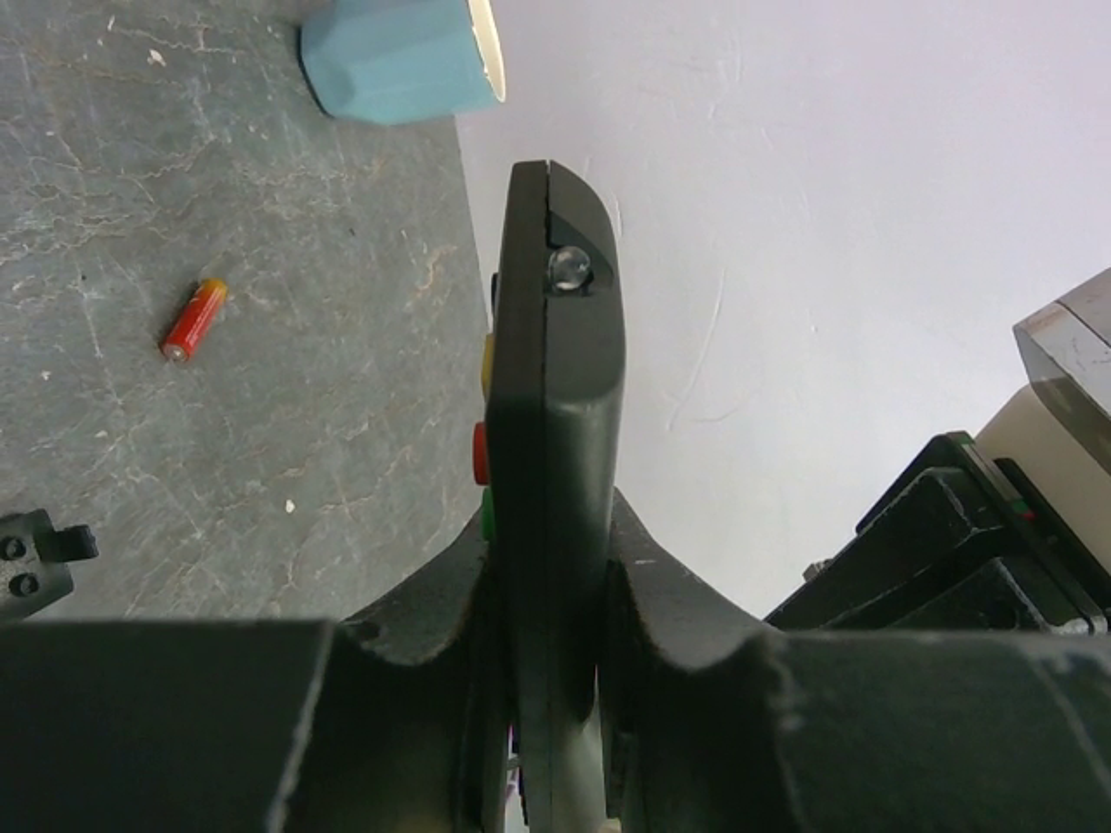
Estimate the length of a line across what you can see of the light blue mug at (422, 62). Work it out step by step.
Actual span ≈ 12.9 cm
Opposite edges: (301, 62), (502, 62)
Span in the image = 502 - 301 = 201 px
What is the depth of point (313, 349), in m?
0.37
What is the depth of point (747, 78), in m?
0.75
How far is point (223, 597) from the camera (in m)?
0.27
